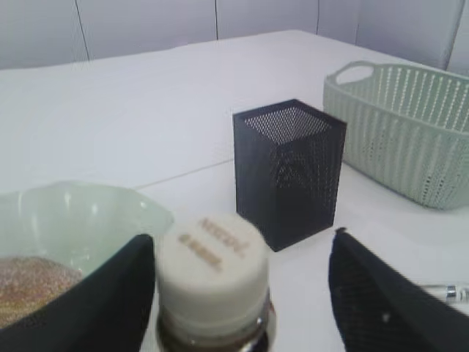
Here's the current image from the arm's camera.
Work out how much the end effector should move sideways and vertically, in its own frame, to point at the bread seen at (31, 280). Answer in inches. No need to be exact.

Move 5in left and 3in down.

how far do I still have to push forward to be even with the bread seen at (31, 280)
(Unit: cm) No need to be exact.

8cm along the approach axis.

